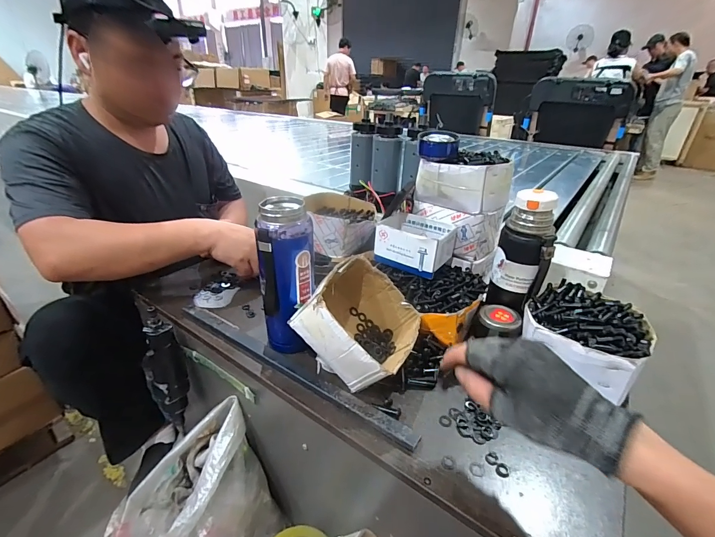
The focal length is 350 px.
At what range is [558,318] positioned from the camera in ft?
1.565

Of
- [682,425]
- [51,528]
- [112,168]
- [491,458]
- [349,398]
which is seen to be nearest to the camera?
[491,458]

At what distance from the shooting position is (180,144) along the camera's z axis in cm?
88.5

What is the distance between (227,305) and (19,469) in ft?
3.080

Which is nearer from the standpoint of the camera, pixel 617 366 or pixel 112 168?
pixel 617 366

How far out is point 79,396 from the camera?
0.688m

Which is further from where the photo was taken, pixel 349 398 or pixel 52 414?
pixel 52 414

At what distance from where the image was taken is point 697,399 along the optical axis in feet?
4.435

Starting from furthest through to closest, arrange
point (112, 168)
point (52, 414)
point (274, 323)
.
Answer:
1. point (52, 414)
2. point (112, 168)
3. point (274, 323)

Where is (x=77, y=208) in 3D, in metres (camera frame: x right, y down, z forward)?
(-0.514, -0.109, 0.639)

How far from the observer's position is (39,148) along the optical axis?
2.110 ft

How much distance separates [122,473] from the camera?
1008 mm

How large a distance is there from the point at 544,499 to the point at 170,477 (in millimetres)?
553

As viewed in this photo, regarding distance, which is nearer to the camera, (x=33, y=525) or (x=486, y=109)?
(x=33, y=525)

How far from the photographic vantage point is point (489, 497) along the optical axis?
0.355 m

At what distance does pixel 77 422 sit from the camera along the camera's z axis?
113.0 centimetres

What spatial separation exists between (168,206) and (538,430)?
2.886 ft

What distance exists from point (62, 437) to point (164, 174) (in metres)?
0.905

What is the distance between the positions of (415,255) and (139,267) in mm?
490

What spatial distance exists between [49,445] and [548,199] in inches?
57.08

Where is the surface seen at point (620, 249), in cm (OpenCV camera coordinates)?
(173.7, -12.6, 229.5)

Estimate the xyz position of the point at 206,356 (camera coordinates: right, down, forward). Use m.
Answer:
(-0.255, 0.149, 0.587)

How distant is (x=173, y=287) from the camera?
0.696 m
